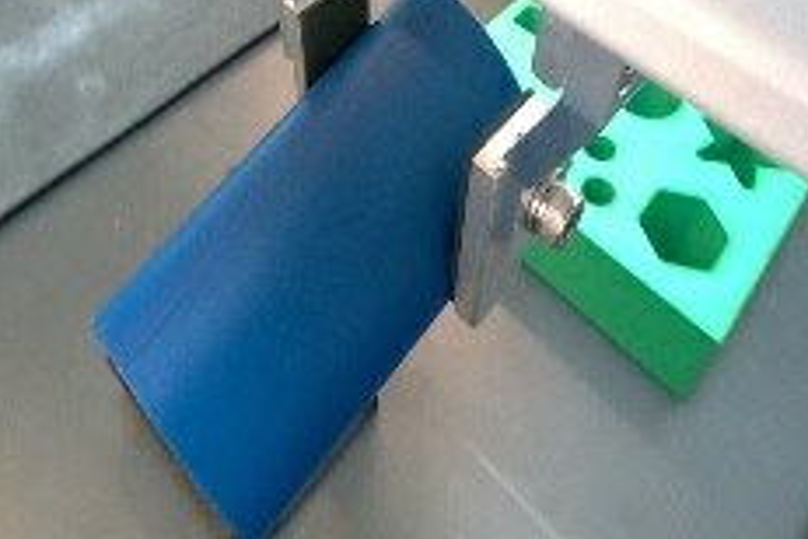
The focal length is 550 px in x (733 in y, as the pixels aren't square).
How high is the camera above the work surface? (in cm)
29.7
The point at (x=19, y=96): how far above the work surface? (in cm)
4.3
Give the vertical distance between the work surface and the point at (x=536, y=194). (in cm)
21.9
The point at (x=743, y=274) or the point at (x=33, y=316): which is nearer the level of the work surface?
point at (x=33, y=316)
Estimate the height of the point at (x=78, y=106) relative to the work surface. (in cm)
2.7
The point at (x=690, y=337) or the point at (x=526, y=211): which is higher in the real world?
point at (x=526, y=211)
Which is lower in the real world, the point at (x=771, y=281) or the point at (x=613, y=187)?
point at (x=771, y=281)
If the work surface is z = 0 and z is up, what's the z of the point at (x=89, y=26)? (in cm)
5.2
